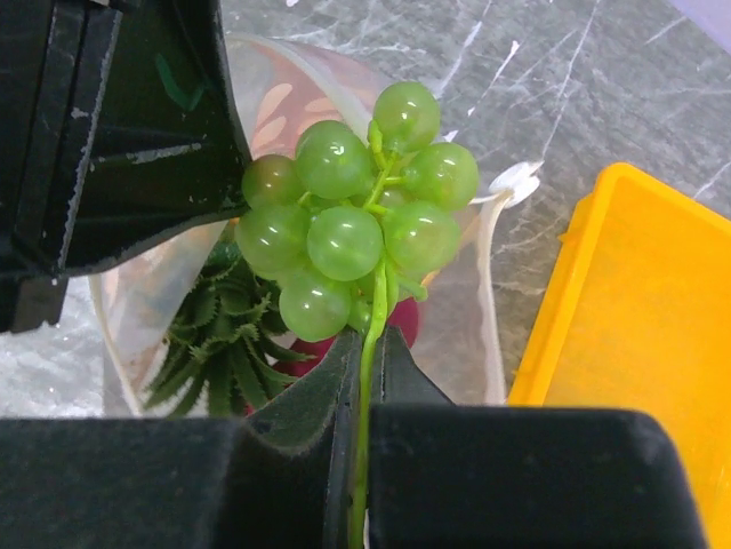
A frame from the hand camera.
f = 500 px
### camera to the point at <402, 288> distance pls
Tell me briefly.
About 138 millimeters from the camera.

### Tell me the distance from the viewpoint to the point at <22, 403>. Tell me briefly.
351 millimeters from the camera.

### Estimate how far the point at <544, 116> lies from the point at <22, 403> in the physical scene. Tell me briefly.
Somewhere around 475 millimeters.

### For this image, determine the depth of the point at <107, 199>. Tell me briefly.
The point at <107, 199> sits about 108 millimeters away.

### What's the camera depth reading for the point at <441, 158>? Tell me briefly.
128 millimeters, roughly.

### depth of the point at <544, 116>
Tell me briefly.
Its depth is about 449 millimeters.

### Looking at this photo, what's the depth of the point at <152, 121>? Tell me briefly.
Its depth is about 109 millimeters.

### What distance is the point at <595, 45> from the camera at? Tell me briefly.
Maybe 470 millimeters.

